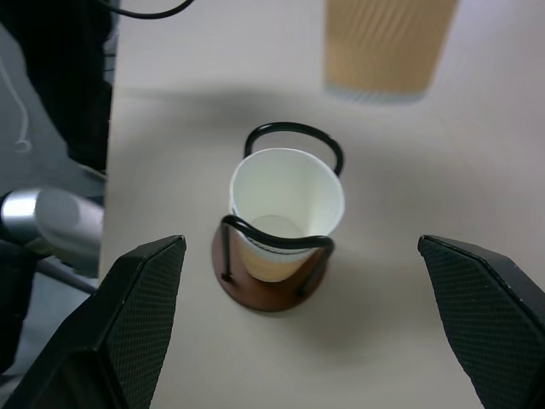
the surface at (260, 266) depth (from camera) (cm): 24
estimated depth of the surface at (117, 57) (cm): 41
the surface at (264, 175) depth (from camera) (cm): 24
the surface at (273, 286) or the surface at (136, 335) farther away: surface at (273, 286)
